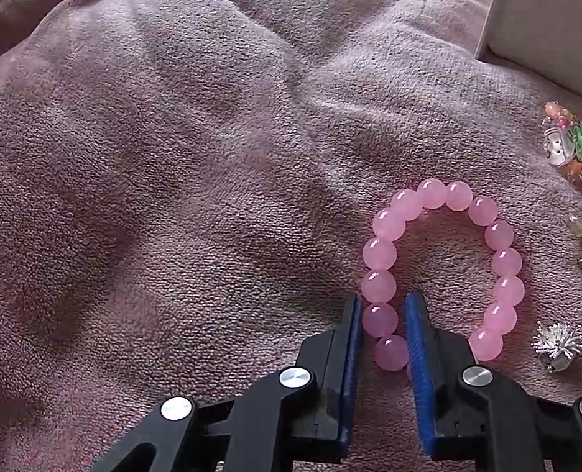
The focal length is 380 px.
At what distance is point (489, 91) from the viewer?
17.5 cm

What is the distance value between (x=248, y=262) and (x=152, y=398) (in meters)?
0.054

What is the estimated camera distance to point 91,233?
0.407 ft

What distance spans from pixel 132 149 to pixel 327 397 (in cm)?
11.7

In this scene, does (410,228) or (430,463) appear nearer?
(430,463)

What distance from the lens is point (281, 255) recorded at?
4.99 inches

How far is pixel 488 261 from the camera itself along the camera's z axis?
13.0cm

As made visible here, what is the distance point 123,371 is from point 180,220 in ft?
0.183

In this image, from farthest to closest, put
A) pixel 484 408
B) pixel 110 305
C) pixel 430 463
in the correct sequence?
pixel 110 305
pixel 430 463
pixel 484 408

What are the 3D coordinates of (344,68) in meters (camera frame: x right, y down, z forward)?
(0.025, -0.087, 0.184)

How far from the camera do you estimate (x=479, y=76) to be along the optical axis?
18.4cm

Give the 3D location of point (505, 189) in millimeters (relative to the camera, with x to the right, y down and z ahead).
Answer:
(92, -20, 145)

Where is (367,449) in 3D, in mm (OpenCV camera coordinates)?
(19, 62, 97)

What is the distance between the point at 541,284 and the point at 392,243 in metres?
0.064

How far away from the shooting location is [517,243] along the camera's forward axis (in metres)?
0.133

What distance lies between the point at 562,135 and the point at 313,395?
172 mm

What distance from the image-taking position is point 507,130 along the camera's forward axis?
16.2 cm

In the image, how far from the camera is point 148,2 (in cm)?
19.3

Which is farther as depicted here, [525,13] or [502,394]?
[525,13]

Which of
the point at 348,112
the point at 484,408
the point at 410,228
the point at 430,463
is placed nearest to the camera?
the point at 484,408

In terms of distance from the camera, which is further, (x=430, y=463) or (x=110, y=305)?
(x=110, y=305)

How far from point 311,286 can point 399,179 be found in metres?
0.059

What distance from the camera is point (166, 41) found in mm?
173
